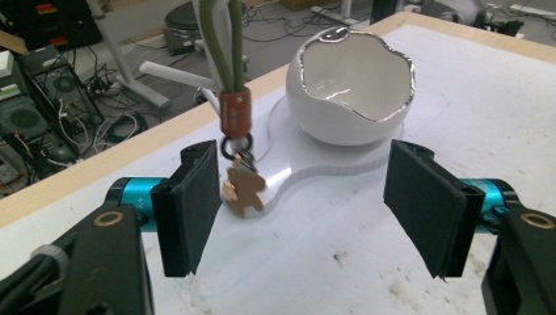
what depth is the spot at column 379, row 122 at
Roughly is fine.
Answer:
I'd say 27 cm.
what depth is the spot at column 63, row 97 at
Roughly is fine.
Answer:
I'd say 131 cm.
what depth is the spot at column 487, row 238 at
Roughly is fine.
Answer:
I'd say 25 cm.
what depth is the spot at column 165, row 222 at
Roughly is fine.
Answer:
I'd say 7 cm.
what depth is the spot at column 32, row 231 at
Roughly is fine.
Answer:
I'd say 29 cm.
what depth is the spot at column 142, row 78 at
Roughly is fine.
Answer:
I'd say 178 cm.
